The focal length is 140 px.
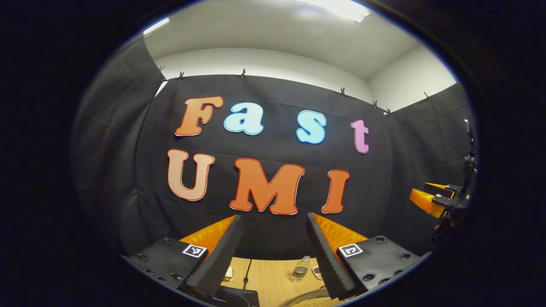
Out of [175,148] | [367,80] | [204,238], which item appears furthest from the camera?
[367,80]

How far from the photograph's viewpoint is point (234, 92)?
0.583 metres

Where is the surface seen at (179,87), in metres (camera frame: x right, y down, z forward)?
(-0.530, -0.444, 0.556)

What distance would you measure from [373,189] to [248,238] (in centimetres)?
76.6

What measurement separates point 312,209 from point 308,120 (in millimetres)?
470

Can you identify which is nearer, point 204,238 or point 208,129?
point 204,238

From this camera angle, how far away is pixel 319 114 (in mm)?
601

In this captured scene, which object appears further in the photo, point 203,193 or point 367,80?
point 367,80

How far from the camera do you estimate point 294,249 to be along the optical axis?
0.577 m

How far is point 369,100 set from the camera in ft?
3.858

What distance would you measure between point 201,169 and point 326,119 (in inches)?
25.07

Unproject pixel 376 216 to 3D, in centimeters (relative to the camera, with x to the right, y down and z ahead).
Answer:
(69.1, 46.0, 61.7)

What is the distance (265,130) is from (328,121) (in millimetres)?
317

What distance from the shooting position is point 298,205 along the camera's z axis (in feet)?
1.879

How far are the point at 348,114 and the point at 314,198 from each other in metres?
0.536

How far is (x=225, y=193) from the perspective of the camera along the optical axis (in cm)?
53.4

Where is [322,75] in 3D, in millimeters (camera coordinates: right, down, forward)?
(515, -929, 1093)

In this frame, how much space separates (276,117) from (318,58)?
1.330m

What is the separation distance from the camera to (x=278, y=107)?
0.589 m

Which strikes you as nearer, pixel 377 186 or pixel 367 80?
pixel 377 186

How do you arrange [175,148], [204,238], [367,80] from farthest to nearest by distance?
[367,80] > [175,148] > [204,238]

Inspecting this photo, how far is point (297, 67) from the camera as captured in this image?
105.3 cm

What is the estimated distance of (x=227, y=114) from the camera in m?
0.561
